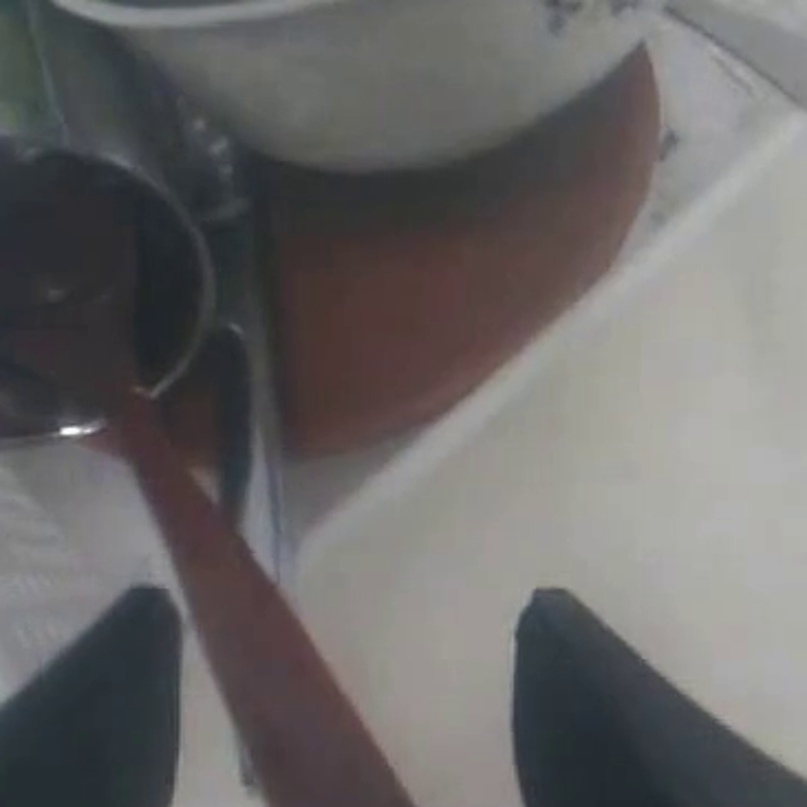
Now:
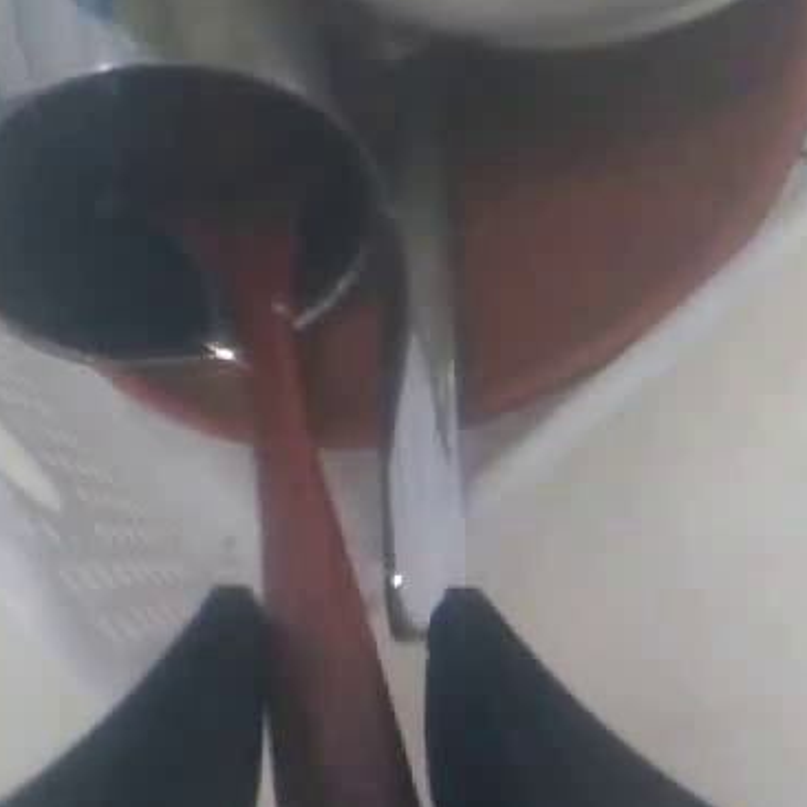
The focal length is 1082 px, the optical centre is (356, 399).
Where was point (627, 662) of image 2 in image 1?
hidden
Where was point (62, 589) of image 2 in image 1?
out of view
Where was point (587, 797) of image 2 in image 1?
on the gripper
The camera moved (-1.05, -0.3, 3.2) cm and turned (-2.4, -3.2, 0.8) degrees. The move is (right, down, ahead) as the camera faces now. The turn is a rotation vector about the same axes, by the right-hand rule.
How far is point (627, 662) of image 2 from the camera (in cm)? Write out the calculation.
Match in image 1: hidden, so can't triangulate
Depth by eye ≈ 22.7 cm
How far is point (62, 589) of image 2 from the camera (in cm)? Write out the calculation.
Match in image 1: out of view, so can't triangulate
Depth by eye ≈ 23.8 cm
